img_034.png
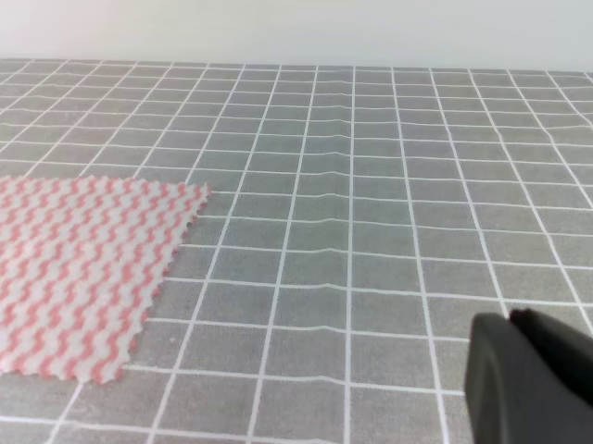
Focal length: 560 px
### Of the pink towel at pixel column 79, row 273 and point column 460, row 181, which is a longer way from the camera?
point column 460, row 181

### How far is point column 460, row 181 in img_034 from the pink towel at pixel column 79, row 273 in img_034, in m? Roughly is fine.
0.32 m

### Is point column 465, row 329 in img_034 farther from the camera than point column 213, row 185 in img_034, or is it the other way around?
point column 213, row 185 in img_034

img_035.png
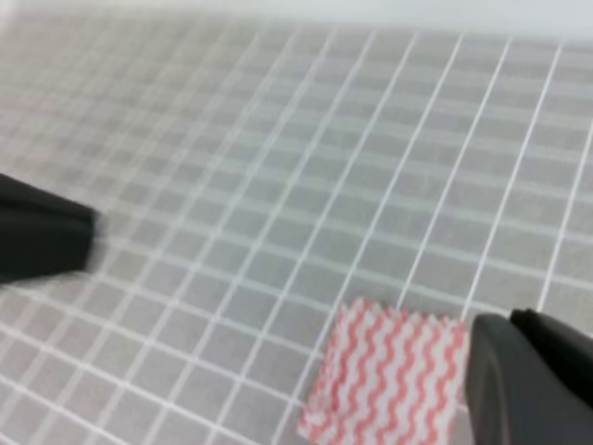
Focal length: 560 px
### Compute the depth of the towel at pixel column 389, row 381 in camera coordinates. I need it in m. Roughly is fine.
0.42 m

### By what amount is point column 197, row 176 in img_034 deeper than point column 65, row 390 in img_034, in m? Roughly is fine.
0.20 m

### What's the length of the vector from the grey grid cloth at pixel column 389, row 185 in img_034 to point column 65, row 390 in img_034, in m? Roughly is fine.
0.30 m

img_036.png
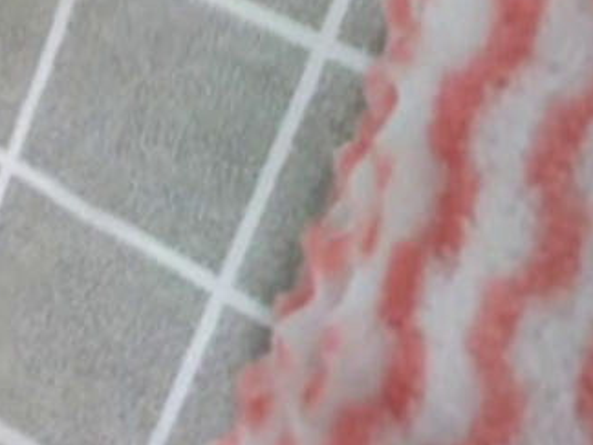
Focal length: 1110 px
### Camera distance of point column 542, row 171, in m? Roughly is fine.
0.14 m

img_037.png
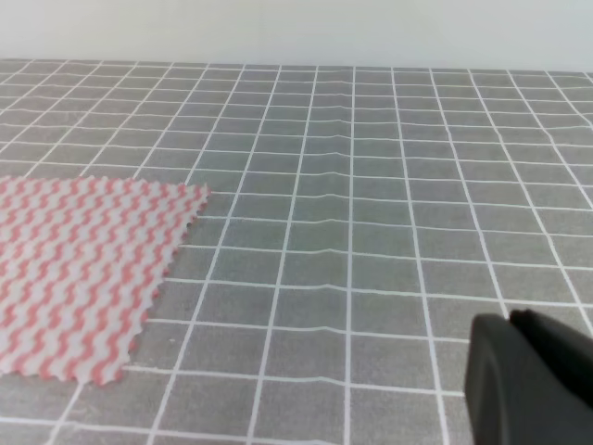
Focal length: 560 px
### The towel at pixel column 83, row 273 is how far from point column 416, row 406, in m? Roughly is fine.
0.23 m

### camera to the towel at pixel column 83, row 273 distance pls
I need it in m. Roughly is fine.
0.39 m

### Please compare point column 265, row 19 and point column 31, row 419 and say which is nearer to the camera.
point column 31, row 419

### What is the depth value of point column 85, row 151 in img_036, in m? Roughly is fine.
0.18 m

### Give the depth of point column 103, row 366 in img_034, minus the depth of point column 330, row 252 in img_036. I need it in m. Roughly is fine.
0.16 m

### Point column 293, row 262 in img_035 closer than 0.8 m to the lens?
yep

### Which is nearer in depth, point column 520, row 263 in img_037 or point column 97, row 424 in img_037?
point column 97, row 424 in img_037

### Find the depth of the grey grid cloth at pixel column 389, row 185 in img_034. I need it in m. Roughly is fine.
0.49 m

